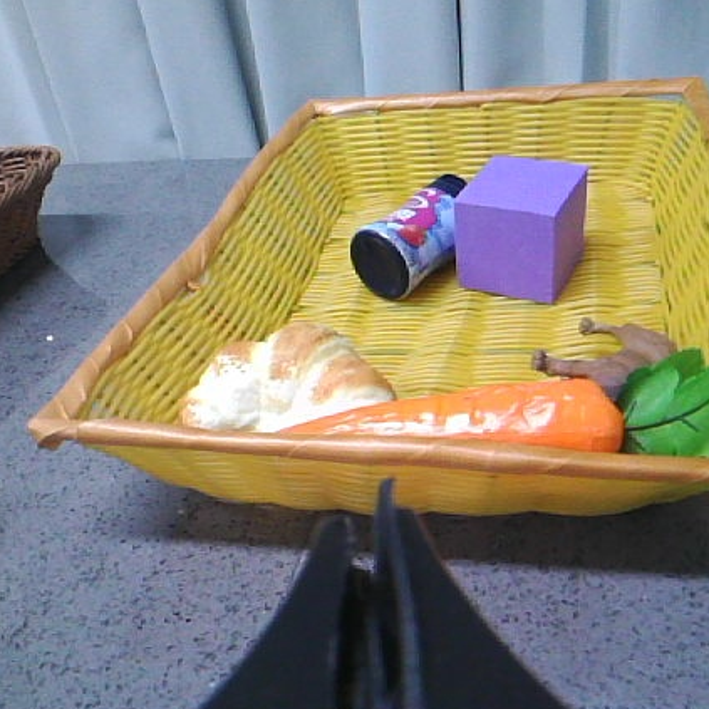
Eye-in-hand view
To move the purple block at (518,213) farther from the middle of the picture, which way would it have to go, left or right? right
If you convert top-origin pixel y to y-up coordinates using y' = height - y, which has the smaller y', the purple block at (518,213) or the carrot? the carrot
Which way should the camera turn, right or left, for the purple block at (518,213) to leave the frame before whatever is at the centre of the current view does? left
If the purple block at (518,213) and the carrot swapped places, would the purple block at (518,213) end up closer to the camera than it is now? yes
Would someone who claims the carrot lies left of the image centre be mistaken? yes
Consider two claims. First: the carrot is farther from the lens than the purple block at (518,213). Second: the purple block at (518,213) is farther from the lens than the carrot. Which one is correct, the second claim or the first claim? the second claim
